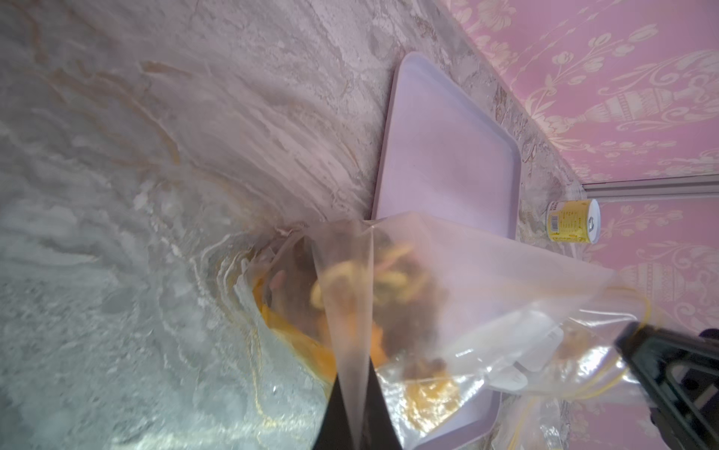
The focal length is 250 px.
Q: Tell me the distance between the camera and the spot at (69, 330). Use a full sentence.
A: From where the picture was taken, the spot at (69, 330) is about 124 mm away.
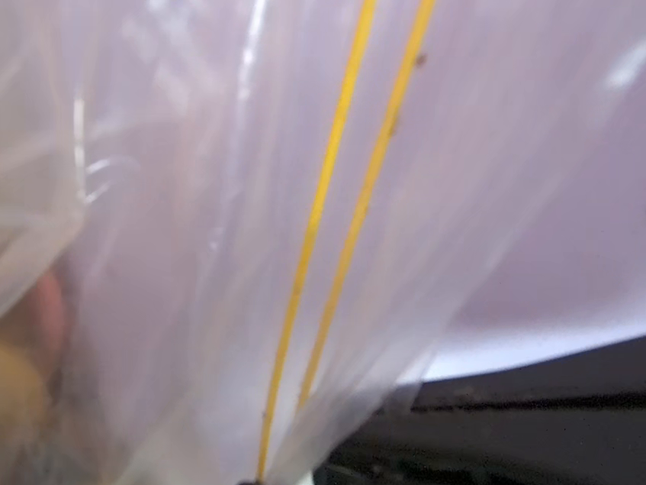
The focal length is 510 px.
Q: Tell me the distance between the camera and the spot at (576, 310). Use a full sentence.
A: From where the picture was taken, the spot at (576, 310) is about 159 mm away.
